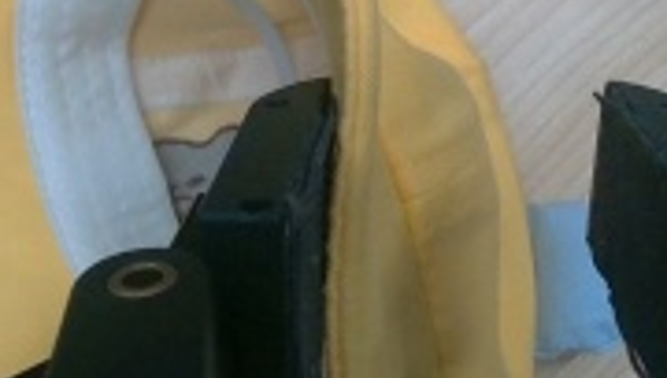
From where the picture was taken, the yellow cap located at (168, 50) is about 23.6 centimeters away.
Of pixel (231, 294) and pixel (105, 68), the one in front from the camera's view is pixel (231, 294).
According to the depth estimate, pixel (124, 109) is 23.1 centimeters from the camera.
